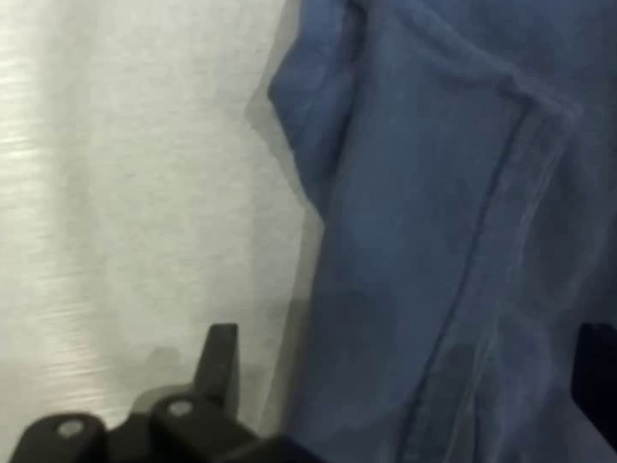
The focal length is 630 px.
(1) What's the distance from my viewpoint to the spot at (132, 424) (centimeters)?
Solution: 11.6 cm
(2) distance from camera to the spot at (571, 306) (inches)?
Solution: 8.1 in
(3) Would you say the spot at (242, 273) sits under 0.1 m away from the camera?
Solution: nope
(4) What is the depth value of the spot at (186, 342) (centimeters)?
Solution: 21.3 cm
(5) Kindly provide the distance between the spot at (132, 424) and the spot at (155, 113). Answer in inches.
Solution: 4.4 in
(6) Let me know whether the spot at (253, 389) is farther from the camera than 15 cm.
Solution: yep
